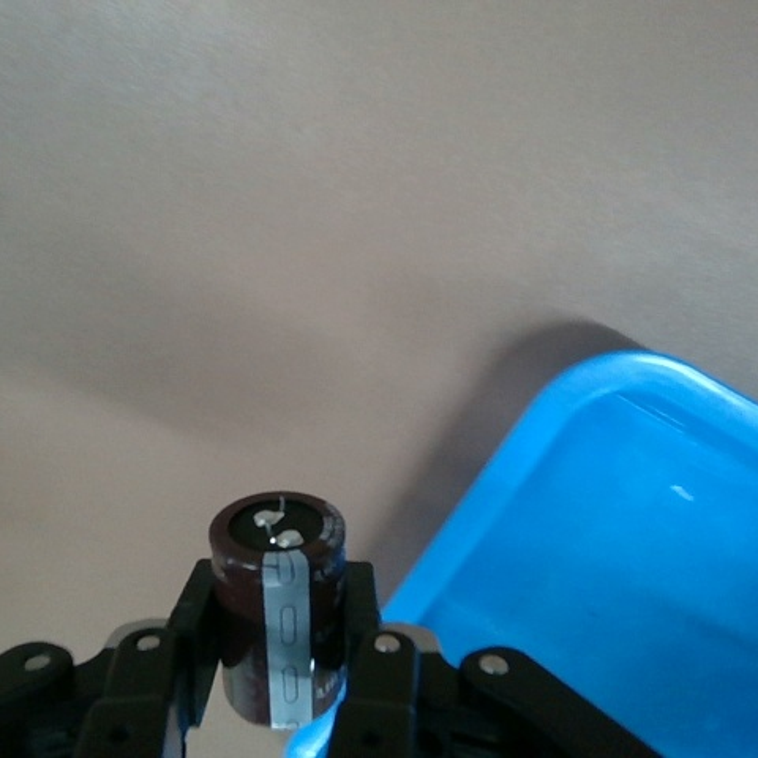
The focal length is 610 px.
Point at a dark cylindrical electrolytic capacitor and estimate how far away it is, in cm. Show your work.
Location: (275, 540)
Edge pixels: (275, 493), (285, 728)
Size in the image = sqrt((285 - 275)^2 + (728 - 493)^2) = 235 px
Real size ≈ 5.3 cm
Distance from the camera = focal length * real size / size in the image = 610 * 5.3 / 235 = 13.8 cm
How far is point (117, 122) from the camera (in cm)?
23.3
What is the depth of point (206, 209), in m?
0.239
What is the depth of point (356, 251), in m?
0.236
